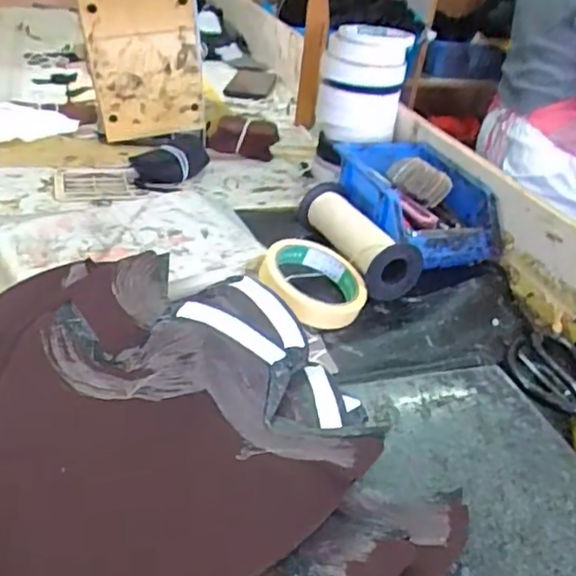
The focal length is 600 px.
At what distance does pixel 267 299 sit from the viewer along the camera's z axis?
428 millimetres

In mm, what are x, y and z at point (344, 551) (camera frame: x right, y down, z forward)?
(27, 125, 286)

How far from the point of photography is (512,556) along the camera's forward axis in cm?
32.7

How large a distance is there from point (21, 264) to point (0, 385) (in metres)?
0.198

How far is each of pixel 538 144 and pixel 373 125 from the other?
1062mm

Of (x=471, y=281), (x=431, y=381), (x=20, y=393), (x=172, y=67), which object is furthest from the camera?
(x=172, y=67)

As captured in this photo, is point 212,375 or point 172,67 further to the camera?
point 172,67

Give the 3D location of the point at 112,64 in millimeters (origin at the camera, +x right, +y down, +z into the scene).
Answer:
(-222, -284, 762)

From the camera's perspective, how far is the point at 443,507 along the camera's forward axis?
329 mm

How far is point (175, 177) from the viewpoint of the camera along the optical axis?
0.731 meters

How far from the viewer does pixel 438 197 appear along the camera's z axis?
0.647 meters

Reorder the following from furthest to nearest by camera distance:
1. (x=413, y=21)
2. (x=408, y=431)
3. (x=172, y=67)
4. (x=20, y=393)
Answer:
1. (x=413, y=21)
2. (x=172, y=67)
3. (x=408, y=431)
4. (x=20, y=393)

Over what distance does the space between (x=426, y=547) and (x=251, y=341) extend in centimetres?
14.8

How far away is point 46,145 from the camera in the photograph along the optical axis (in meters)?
0.781

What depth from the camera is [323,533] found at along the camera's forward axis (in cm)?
29.3

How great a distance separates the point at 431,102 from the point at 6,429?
2.696 metres

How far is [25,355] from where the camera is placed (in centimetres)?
34.5

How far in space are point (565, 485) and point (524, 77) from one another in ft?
5.265

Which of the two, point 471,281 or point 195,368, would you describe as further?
point 471,281

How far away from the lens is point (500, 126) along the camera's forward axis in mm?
1765

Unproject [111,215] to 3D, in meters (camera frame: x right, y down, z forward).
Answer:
(-0.169, -0.070, 0.577)

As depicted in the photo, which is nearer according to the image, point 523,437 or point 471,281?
point 523,437

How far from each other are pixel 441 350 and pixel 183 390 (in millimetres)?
251
